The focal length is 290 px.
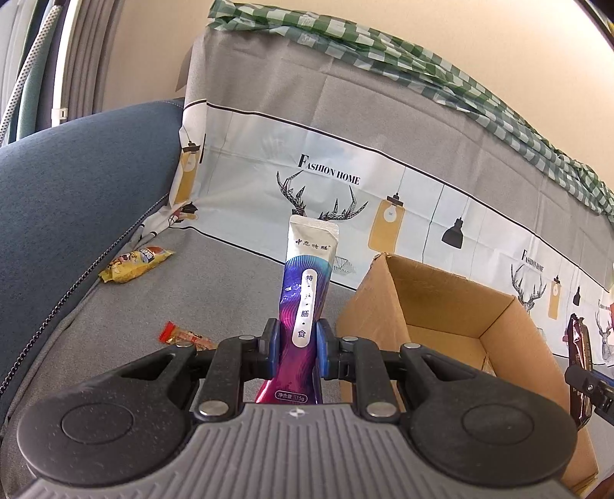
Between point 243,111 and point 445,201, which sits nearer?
point 243,111

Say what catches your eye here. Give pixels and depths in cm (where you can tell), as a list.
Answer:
- blue armrest [69,200]: 21.3 cm
- small red candy packet [184,336]
- open cardboard box [453,303]: 37.6 cm
- yellow snack packet [134,263]: 32.5 cm
- grey sofa seat [215,284]: 37.6 cm

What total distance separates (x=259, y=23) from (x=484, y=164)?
58.6 cm

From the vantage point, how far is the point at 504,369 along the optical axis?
1.129 feet

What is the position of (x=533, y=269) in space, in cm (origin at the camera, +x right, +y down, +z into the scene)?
(64.9, 3.5, 59.2)

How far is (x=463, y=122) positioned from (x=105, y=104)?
3.370ft

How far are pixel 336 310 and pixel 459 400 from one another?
36.3cm

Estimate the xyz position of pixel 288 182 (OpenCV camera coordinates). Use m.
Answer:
(-0.021, -0.145, 0.544)

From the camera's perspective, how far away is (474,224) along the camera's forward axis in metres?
0.578

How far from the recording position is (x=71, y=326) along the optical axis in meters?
0.230

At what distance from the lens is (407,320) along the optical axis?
0.397 m

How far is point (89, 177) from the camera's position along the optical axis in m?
0.243

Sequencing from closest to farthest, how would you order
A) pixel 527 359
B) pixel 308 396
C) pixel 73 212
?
pixel 308 396, pixel 73 212, pixel 527 359

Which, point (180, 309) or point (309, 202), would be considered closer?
point (180, 309)

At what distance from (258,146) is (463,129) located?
456 mm

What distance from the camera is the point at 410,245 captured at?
58.3 centimetres

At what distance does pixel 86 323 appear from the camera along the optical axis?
0.244 metres

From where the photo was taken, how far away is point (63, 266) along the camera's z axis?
215mm
